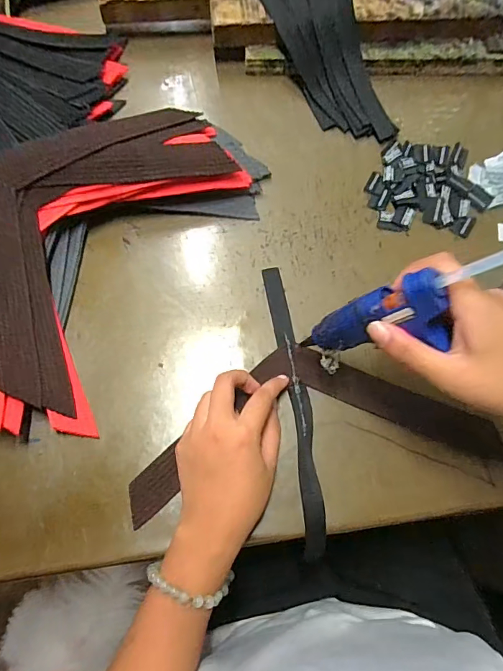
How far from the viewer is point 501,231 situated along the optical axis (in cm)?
44.3

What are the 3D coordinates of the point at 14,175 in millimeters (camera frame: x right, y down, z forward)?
(-201, -132, 373)

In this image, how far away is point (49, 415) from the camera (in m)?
0.34

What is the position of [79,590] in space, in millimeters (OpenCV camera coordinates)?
(-343, 509, 783)

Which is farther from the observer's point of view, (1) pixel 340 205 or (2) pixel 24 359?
(1) pixel 340 205

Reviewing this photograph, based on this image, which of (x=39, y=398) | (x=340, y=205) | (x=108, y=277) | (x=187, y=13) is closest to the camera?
(x=39, y=398)

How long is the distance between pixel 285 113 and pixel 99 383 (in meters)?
0.34

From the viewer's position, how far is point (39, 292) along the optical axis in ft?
1.19

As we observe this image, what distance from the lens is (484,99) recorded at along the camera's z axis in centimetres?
50.6

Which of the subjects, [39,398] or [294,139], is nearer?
[39,398]

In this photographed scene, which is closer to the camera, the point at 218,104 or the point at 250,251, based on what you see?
the point at 250,251

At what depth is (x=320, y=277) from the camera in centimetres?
41.4

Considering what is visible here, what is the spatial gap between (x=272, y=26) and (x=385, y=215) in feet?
0.74

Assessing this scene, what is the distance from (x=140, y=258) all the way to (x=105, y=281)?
0.128 ft

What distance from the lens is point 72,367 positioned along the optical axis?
360 millimetres

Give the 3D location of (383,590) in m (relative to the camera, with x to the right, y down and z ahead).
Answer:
(0.140, 0.272, 0.429)

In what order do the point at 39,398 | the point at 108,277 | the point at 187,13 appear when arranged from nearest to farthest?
the point at 39,398
the point at 108,277
the point at 187,13

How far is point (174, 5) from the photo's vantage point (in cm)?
48.5

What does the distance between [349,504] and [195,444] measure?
0.14 metres

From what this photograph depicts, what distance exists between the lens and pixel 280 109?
0.49 metres

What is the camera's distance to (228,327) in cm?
39.0

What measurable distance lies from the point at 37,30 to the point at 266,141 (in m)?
0.26
